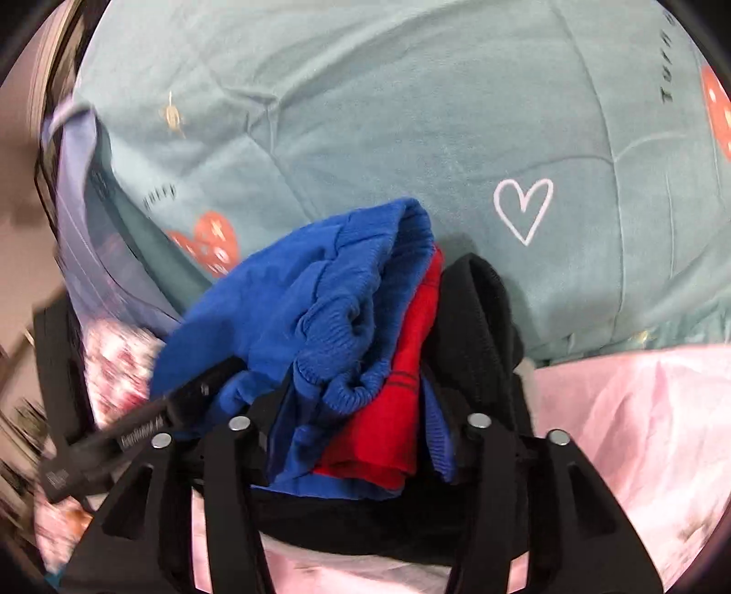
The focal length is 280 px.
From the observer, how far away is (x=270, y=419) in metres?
0.077

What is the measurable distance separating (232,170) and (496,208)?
0.226m

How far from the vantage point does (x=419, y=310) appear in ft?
0.391

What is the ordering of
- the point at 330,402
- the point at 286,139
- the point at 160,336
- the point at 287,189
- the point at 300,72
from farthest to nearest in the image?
the point at 160,336
the point at 287,189
the point at 286,139
the point at 300,72
the point at 330,402

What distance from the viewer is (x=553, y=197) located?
0.150 metres

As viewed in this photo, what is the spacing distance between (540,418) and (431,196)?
0.646ft

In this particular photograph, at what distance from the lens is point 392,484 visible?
0.084 m

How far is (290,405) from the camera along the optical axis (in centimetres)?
8.9

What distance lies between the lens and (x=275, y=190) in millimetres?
224

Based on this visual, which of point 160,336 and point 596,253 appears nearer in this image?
point 596,253

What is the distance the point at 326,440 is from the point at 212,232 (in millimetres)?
277

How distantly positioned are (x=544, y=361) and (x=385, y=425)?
0.196 metres

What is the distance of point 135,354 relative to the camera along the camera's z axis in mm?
374

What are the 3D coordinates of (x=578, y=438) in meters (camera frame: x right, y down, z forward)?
(0.172, 0.111, 0.152)

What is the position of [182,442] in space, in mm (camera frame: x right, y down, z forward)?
(-54, 44, 64)

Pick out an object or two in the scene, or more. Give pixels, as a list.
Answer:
- black garment (475, 320)

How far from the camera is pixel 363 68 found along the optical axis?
0.449 feet

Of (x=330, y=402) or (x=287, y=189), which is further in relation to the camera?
(x=287, y=189)
